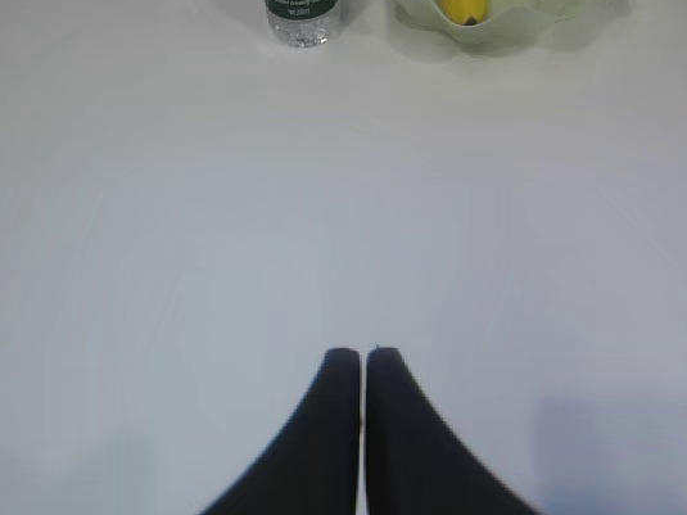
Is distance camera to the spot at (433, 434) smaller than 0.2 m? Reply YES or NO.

YES

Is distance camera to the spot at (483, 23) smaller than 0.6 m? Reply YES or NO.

YES

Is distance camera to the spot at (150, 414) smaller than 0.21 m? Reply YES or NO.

NO

